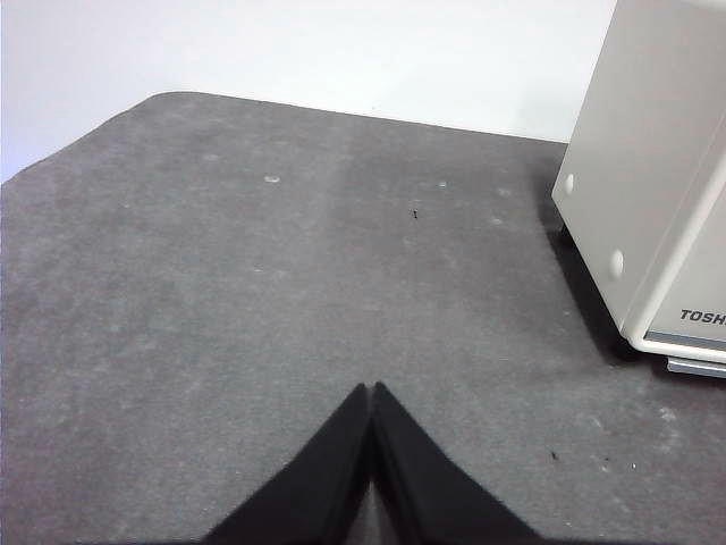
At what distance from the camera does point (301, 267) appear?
About 379 millimetres
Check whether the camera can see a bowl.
No
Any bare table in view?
Yes
